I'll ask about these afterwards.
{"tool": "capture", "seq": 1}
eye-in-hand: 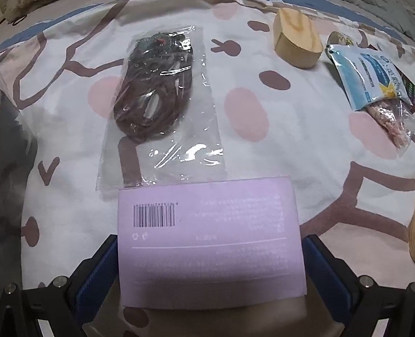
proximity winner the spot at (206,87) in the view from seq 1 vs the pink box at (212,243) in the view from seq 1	the pink box at (212,243) in the view from seq 1
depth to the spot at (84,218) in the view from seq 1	10.6 cm
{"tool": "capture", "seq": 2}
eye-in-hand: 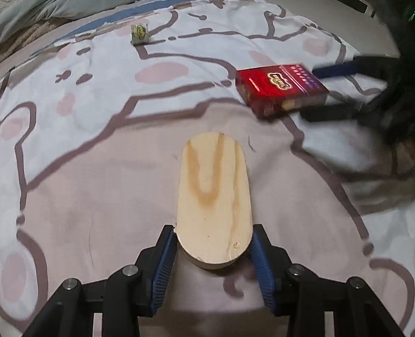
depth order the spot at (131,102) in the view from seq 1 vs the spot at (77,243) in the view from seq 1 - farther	the spot at (131,102) in the view from seq 1
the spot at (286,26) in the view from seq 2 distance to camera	31.5 cm
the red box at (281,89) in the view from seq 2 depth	17.4 cm
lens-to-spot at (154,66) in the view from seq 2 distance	23.3 cm
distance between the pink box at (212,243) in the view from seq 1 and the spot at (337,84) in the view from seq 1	17.6 cm
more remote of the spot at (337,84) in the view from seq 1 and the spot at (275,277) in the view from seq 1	the spot at (337,84) in the view from seq 1
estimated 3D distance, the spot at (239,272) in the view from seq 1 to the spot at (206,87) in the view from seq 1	12.1 cm
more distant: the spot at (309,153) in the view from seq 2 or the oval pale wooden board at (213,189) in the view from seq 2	the spot at (309,153) in the view from seq 2
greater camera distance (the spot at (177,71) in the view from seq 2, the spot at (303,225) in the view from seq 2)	the spot at (177,71) in the view from seq 2
